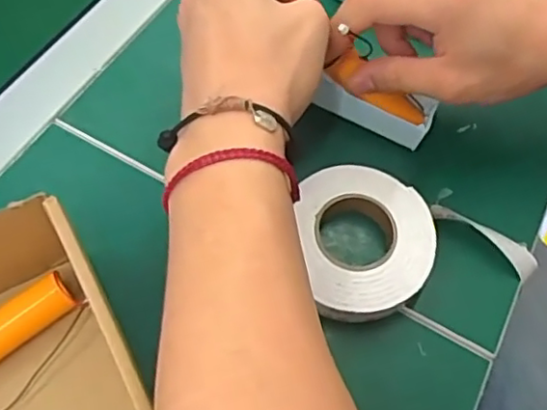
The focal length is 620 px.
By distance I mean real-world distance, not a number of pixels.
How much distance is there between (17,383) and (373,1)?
263mm

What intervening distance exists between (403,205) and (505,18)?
117mm

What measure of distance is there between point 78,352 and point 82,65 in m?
0.203

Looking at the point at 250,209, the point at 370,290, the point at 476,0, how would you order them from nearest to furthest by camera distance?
1. the point at 250,209
2. the point at 476,0
3. the point at 370,290

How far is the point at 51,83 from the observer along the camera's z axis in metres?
0.421

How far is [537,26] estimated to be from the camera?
1.033 ft

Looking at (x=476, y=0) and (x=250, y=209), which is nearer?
(x=250, y=209)

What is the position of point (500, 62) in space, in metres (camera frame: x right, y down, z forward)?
(0.122, -0.077, 0.318)

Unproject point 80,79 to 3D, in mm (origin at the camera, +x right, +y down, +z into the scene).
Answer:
(-133, -88, 432)

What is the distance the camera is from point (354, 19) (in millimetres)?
315

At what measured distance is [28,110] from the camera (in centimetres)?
41.0

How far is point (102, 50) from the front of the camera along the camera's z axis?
44.0 cm

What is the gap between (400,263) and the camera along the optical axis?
0.339 metres

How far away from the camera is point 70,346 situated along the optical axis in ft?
1.082

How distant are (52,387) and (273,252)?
0.160 metres

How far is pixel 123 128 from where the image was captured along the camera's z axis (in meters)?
0.399

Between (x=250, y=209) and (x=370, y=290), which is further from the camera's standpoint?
(x=370, y=290)

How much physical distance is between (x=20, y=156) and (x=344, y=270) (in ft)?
0.684

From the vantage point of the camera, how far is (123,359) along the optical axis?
25.8 cm

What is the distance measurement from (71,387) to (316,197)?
159mm

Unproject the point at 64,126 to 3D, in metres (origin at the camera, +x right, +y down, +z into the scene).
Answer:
(-0.131, -0.050, 0.395)

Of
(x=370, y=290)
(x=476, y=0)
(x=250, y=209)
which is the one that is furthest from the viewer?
(x=370, y=290)
